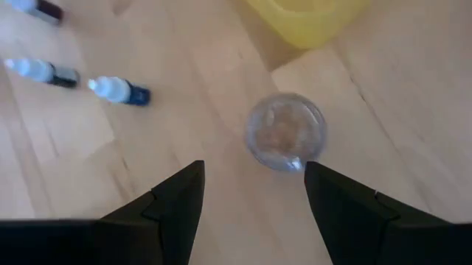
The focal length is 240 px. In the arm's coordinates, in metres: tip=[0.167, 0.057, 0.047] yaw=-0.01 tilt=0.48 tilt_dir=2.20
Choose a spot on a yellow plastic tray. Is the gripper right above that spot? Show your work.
Yellow plastic tray: pixel (307, 20)
Spot straight below the gripper: (277, 159)
Gap right in the image ≈ 0.021 m
Gap up in the image ≈ 0.071 m
Image right, in the arm's axes = (cos(yaw), sin(yaw)) = (cos(-0.01), sin(-0.01)) = (1.000, -0.010)
Image up, in the arm's axes = (-sin(yaw), cos(yaw)) = (0.010, 1.000)
Move = gap right × image right + gap up × image up = 0.021 × (1.000, -0.010) + 0.071 × (0.010, 1.000) = (0.022, 0.071) m
New position = tip + move = (0.167, 0.057) + (0.022, 0.071) = (0.189, 0.128) m
Length of the move = √(0.022² + 0.071²) = 0.074 m
Lined up (within 0.02 m)? 0.074 ≥ 0.02, so no
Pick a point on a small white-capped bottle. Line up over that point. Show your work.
Small white-capped bottle: pixel (38, 70)
Spot straight below the gripper: (277, 159)
Gap right in the image ≈ -0.184 m
Gap up in the image ≈ 0.068 m
Image right, in the arm's axes = (cos(yaw), sin(yaw)) = (cos(-0.01), sin(-0.01)) = (1.000, -0.010)
Image up, in the arm's axes = (-sin(yaw), cos(yaw)) = (0.010, 1.000)
Move = gap right × image right + gap up × image up = -0.184 × (1.000, -0.010) + 0.068 × (0.010, 1.000) = (-0.183, 0.070) m
New position = tip + move = (0.167, 0.057) + (-0.183, 0.070) = (-0.016, 0.127) m
Length of the move = √((-0.183)² + 0.070²) = 0.196 m
Lined up already (within 0.02 m)? 0.196 ≥ 0.02, so no
